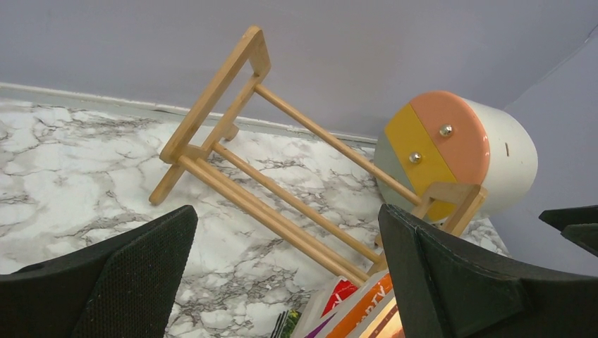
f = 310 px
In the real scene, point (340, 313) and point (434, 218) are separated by 26 cm, point to point.
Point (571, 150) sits 69 cm from the camera.
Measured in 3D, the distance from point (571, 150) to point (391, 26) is 53 cm.
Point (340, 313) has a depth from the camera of 29 cm.
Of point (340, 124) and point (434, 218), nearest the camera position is point (434, 218).
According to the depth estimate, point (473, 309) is 7 cm from the camera.
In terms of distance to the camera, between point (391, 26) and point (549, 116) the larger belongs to point (549, 116).
